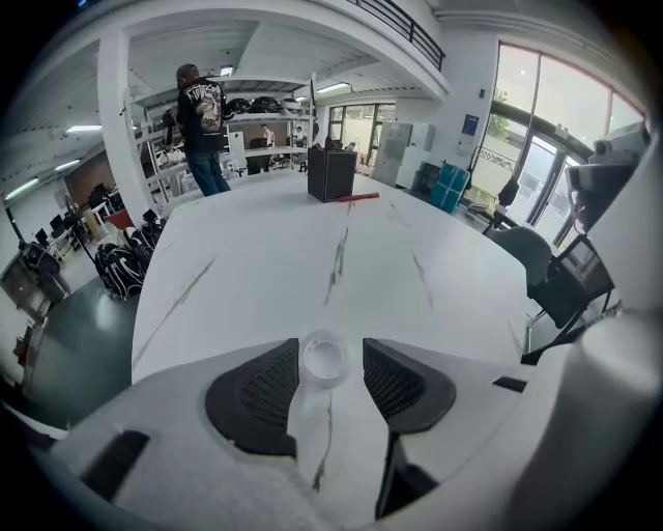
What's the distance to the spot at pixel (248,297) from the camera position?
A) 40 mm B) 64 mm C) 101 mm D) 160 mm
D
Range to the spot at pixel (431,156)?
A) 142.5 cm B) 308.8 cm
B
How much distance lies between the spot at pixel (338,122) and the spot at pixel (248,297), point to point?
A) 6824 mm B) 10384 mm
A
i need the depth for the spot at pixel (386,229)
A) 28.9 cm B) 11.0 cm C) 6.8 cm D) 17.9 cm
A
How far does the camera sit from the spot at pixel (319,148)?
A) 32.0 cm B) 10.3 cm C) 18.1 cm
A
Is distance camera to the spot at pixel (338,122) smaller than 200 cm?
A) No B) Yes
A
